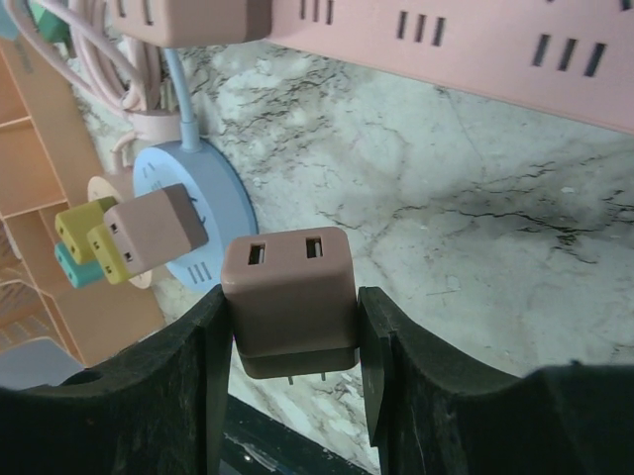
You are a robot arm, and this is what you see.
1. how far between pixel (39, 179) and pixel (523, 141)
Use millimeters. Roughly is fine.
about 463 millimeters
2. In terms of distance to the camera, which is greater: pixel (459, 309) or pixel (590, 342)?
pixel (459, 309)
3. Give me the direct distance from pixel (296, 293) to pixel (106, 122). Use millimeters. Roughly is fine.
about 333 millimeters
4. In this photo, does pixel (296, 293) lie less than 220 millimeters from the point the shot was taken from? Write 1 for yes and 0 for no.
1
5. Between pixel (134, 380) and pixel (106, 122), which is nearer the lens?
pixel (134, 380)
